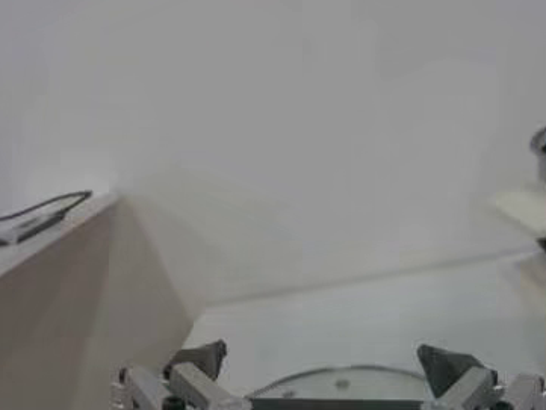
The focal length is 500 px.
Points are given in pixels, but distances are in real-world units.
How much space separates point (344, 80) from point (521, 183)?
276 millimetres

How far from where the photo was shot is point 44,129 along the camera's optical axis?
0.741 meters

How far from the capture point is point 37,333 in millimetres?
827

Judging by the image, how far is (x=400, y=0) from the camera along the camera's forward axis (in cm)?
63.3

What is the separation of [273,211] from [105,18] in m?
0.341

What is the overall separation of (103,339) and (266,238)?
1.071 feet

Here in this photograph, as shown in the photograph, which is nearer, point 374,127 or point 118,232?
point 374,127

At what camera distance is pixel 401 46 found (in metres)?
0.645

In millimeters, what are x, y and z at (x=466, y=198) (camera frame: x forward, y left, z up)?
(674, -268, 8)

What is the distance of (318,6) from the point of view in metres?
0.649

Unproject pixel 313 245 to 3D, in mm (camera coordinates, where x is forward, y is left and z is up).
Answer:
(721, -61, -60)

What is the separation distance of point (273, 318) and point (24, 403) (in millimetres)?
510

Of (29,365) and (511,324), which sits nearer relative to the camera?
(511,324)

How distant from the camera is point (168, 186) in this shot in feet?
2.408

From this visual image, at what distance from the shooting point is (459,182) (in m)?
0.671

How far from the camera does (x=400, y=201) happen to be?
27.13 inches

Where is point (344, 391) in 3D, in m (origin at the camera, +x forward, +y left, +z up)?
(0.470, -0.069, -0.180)

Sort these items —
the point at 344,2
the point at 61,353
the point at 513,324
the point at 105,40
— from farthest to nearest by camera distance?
the point at 61,353, the point at 105,40, the point at 344,2, the point at 513,324

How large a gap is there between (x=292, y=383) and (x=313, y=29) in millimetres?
438

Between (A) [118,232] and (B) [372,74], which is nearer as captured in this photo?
(B) [372,74]

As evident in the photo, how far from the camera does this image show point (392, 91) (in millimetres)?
658

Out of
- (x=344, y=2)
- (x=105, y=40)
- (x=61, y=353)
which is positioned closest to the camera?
(x=344, y=2)

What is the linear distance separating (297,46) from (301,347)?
1.257 feet
